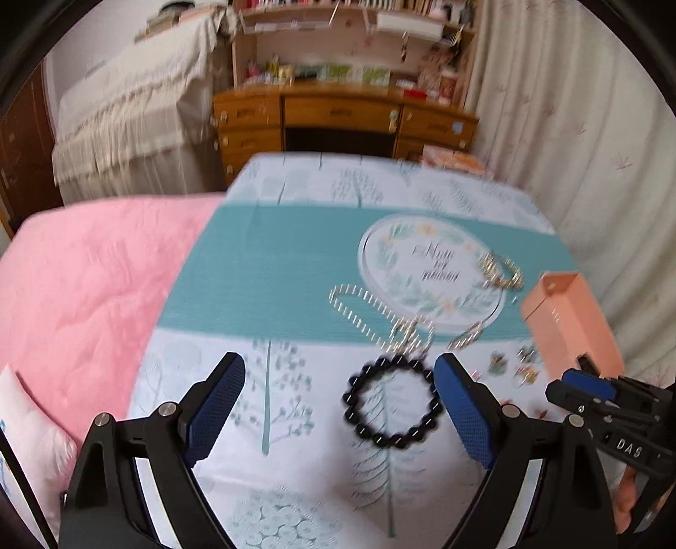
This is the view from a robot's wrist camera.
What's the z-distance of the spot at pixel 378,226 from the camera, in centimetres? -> 35.5 centimetres.
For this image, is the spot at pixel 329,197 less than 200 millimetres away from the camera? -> No.
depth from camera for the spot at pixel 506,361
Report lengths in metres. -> 0.231 metres.
